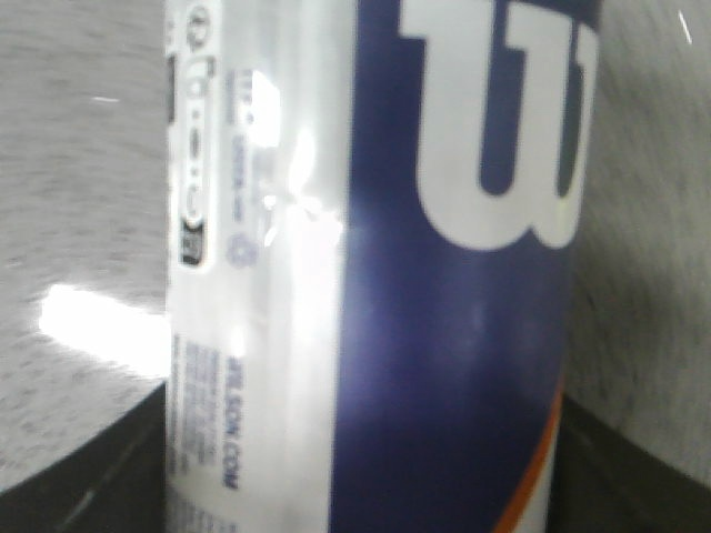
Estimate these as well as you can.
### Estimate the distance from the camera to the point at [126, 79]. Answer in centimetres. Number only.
19.5

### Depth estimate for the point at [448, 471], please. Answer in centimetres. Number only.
7.4

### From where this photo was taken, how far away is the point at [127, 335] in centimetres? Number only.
19.4

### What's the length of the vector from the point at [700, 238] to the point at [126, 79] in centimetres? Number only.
21.0

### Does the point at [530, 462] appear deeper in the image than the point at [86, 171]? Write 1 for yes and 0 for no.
0

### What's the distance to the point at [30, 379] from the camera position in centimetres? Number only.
19.4

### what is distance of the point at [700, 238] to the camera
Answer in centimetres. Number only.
19.4

